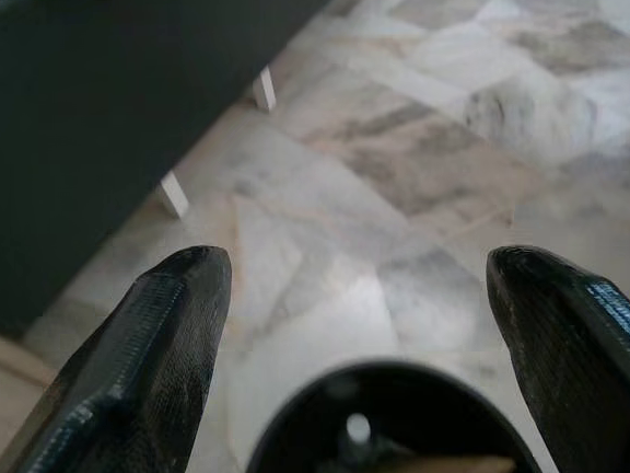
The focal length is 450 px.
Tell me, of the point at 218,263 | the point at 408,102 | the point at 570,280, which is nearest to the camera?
the point at 570,280

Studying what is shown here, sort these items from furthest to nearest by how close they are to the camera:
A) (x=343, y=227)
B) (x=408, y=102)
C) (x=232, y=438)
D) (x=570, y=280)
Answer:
1. (x=408, y=102)
2. (x=343, y=227)
3. (x=232, y=438)
4. (x=570, y=280)

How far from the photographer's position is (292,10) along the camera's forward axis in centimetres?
90.3

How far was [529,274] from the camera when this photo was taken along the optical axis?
3.16 inches

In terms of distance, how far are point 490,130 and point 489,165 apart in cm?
11.5

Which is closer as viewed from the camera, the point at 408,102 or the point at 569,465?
the point at 569,465

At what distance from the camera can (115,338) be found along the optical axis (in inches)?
2.47

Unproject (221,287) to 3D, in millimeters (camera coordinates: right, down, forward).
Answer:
(-20, 11, 96)

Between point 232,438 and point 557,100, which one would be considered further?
point 557,100

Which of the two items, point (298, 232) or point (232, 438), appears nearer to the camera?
point (232, 438)

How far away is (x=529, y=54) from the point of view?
1.197 m

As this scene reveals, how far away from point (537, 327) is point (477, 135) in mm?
1057

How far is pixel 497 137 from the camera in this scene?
1.030 m

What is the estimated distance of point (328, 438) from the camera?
1.819 ft

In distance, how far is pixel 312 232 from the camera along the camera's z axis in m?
0.926

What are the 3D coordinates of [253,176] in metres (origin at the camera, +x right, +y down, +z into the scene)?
(-0.141, -0.138, 1.016)

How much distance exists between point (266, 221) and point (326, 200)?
138mm

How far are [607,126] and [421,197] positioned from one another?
506mm

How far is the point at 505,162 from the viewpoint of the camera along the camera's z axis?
986 millimetres

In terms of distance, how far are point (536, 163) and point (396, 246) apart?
1.289ft

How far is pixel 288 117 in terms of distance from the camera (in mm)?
1119

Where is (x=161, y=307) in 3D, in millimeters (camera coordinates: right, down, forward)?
(-23, 11, 68)

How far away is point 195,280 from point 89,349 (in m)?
0.019
